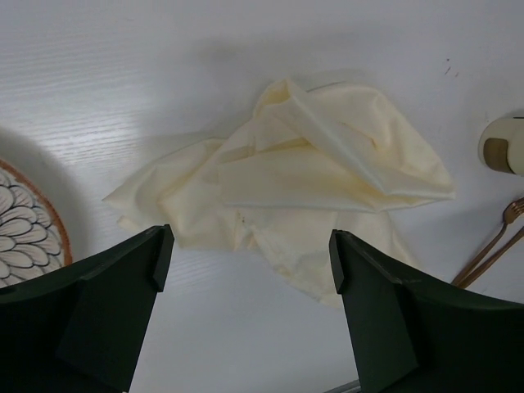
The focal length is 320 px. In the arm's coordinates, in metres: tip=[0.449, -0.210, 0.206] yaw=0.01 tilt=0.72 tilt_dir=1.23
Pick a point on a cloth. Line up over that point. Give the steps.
Cloth: pixel (324, 159)
Spot straight below the gripper: (207, 181)
Offset right in the picture ≈ 0.109 m
Offset up in the picture ≈ 0.021 m
Picture right, in the arm's axes = (cos(yaw), sin(yaw)) = (cos(0.01), sin(0.01)) = (1.000, 0.010)
Picture up, in the arm's axes = (-sin(yaw), cos(yaw)) = (-0.010, 1.000)
Move = offset right × picture right + offset up × picture up = 0.109 × (1.000, 0.010) + 0.021 × (-0.010, 1.000) = (0.109, 0.022) m
New position = tip + move = (0.449, -0.210) + (0.109, 0.022) = (0.558, -0.188) m
Length of the move = √(0.109² + 0.022²) = 0.111 m
Lined up already (within 0.02 m)? 0.111 ≥ 0.02, so no
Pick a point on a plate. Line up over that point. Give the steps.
Plate: pixel (35, 247)
Spot straight below the gripper: (207, 181)
Offset right in the picture ≈ -0.157 m
Offset up in the picture ≈ -0.057 m
Picture right, in the arm's axes = (cos(yaw), sin(yaw)) = (cos(0.01), sin(0.01)) = (1.000, 0.010)
Picture up, in the arm's axes = (-sin(yaw), cos(yaw)) = (-0.010, 1.000)
Move = offset right × picture right + offset up × picture up = -0.157 × (1.000, 0.010) + (-0.057) × (-0.010, 1.000) = (-0.156, -0.059) m
New position = tip + move = (0.449, -0.210) + (-0.156, -0.059) = (0.293, -0.269) m
Length of the move = √((-0.156)² + (-0.059)²) = 0.167 m
Lined up already (within 0.02 m)? 0.167 ≥ 0.02, so no
